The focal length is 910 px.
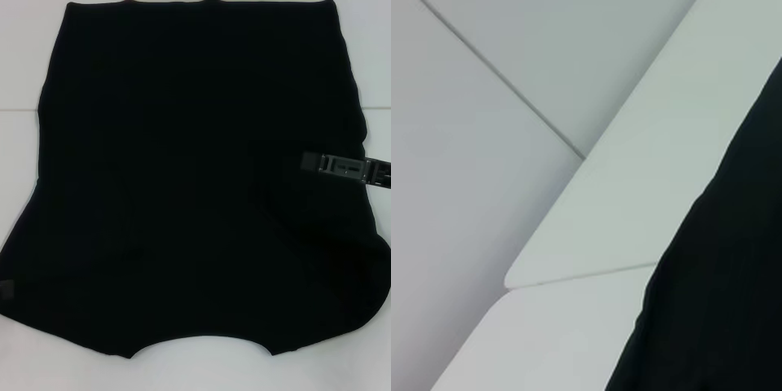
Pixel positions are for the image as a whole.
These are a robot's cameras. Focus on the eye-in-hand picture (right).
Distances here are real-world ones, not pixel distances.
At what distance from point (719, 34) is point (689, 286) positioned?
0.40 metres

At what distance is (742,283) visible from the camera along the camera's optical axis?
545mm

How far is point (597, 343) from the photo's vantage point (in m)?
0.64

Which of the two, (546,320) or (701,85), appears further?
(701,85)

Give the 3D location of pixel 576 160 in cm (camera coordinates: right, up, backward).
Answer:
(-1.1, 3.8, -97.7)

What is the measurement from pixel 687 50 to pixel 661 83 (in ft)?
0.17

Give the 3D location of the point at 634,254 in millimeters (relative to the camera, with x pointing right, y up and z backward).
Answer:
(36, -45, -703)

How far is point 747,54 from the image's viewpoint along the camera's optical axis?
0.82 metres

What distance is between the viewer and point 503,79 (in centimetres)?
93.7

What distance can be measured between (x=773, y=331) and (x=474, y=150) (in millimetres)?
490

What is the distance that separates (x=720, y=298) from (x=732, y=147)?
0.573 ft

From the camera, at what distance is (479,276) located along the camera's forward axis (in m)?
0.91

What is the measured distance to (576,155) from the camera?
0.98 meters

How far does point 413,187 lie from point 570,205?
147 mm

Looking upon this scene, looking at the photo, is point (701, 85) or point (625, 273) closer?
point (625, 273)

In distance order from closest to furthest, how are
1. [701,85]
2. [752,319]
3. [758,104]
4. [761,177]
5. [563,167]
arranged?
1. [752,319]
2. [761,177]
3. [758,104]
4. [701,85]
5. [563,167]

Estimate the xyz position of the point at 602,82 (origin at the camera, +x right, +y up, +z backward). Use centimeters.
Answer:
(1.7, 12.3, -100.1)

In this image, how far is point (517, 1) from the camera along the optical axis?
0.95 m

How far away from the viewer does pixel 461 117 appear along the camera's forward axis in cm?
91.1

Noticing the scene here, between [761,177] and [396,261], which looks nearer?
[761,177]

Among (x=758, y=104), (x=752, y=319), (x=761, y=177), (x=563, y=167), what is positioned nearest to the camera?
(x=752, y=319)

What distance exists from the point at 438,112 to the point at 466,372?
0.836 feet

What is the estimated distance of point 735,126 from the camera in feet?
2.37
